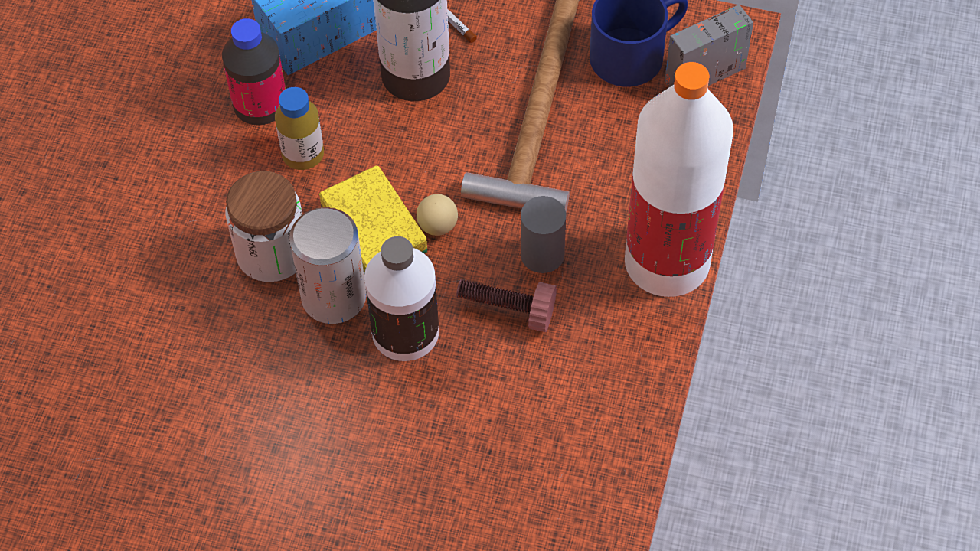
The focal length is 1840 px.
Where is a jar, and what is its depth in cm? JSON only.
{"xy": [262, 224], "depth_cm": 179.8}
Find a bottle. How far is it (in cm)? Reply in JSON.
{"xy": [253, 73], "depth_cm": 191.0}
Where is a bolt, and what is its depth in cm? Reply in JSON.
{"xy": [514, 301], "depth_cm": 183.4}
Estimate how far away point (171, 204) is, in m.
1.934
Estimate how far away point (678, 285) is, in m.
1.852
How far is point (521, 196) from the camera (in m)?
1.905
